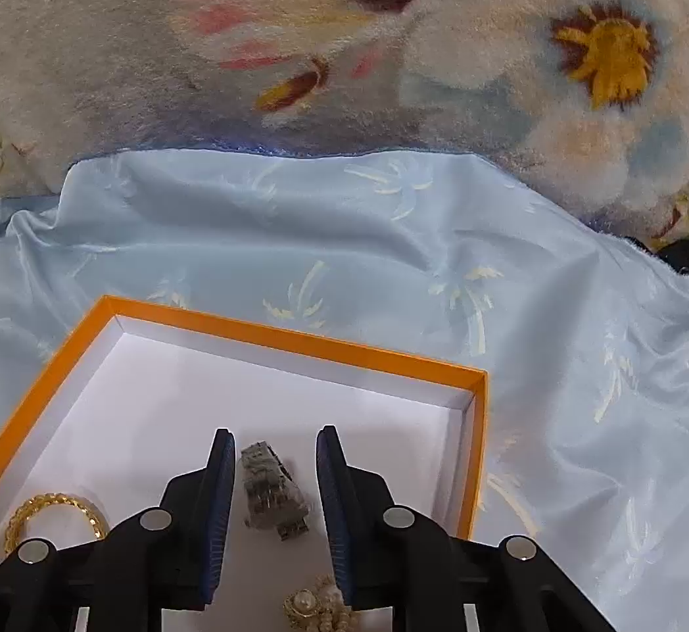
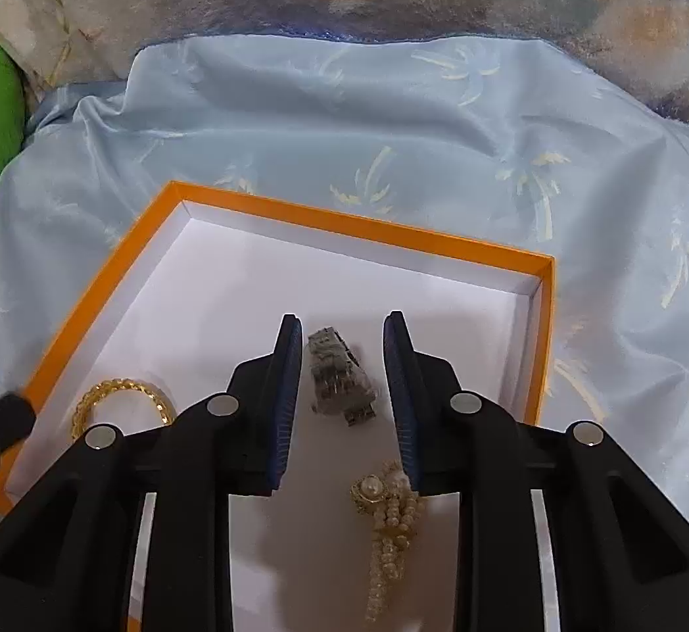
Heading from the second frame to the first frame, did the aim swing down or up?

Up.

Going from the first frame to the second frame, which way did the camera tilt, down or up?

Down.

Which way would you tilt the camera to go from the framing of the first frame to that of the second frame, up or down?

Down.

